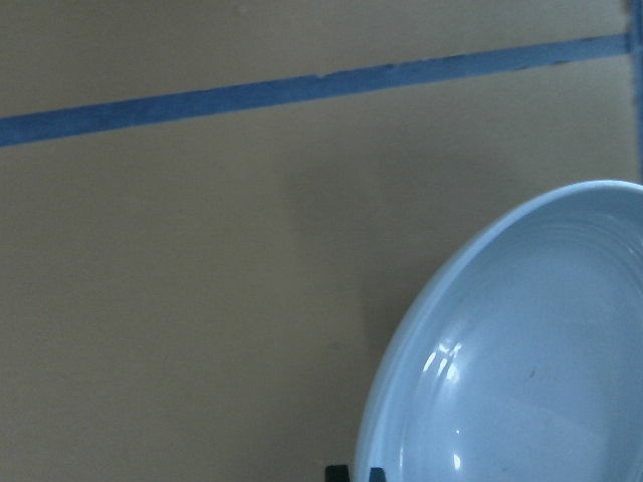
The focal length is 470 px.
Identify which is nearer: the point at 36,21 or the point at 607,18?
the point at 36,21

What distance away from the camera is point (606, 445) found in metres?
0.213

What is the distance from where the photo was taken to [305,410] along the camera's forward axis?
198 mm

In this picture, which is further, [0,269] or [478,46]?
[478,46]

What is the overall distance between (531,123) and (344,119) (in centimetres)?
9.1

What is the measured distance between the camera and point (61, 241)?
0.168 meters

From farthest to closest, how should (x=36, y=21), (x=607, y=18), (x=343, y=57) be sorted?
(x=607, y=18) → (x=343, y=57) → (x=36, y=21)

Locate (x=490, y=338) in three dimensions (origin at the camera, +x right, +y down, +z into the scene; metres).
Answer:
(0.071, 0.040, 0.197)

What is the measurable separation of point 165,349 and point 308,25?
5.48 inches

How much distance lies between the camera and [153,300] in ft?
0.585

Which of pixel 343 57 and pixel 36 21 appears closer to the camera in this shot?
pixel 36 21

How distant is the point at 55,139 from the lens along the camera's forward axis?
16.5cm

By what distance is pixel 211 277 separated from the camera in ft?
0.601

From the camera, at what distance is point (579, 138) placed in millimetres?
223

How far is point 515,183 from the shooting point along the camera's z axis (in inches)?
8.51

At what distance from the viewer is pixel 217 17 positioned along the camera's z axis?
0.176 meters

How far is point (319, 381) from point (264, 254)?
2.34 inches

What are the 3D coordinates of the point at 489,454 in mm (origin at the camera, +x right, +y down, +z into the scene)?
(71, 89, 197)

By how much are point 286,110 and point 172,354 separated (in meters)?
0.106

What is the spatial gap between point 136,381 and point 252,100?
4.61 inches

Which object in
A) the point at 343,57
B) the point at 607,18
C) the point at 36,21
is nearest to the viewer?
the point at 36,21

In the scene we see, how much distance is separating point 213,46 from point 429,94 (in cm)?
9.1

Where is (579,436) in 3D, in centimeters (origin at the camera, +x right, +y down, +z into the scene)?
(11.6, 8.7, 21.0)
